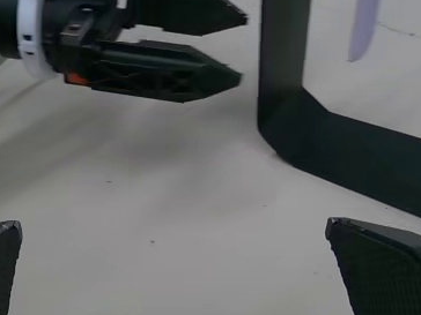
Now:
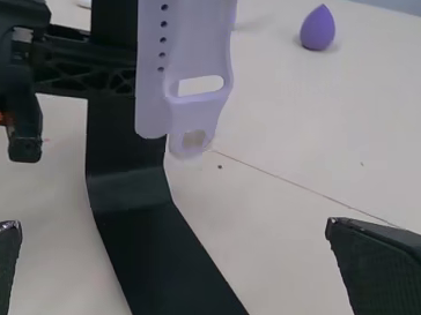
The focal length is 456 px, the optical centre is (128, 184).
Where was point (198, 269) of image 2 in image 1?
[405, 155]
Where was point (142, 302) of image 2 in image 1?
[348, 178]
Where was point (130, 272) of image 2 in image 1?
[336, 155]
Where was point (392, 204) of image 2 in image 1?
out of view
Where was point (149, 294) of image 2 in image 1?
[354, 172]
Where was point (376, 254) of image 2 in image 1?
on the gripper
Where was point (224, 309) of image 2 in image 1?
out of view
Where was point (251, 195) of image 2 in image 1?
out of view
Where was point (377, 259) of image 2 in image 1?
on the gripper
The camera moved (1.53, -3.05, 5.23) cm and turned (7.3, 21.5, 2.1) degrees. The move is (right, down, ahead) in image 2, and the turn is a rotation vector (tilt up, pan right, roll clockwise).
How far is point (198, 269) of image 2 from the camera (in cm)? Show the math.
Match in image 1: (405, 155)
Lens distortion: too large to triangulate
Depth by eye ≈ 24.1 cm
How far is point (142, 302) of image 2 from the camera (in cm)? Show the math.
Match in image 1: (348, 178)
Lens distortion: small
Without the rotation = (348, 178) rotated by (-7.3, -21.5, -2.1) degrees = (163, 230)
Parallax in y = 230 − 302 = -72 px
Pixels from centre = 230 − 184 = 46 px
Depth = (focal length × move down − pixels from centre × move ahead) ÷ parallax = (456 × (-3.05) − 46 × 5.23) ÷ (-72) = (-1390.8 − 240.58) ÷ (-72) = -1631.38 ÷ (-72) = 22.7 cm
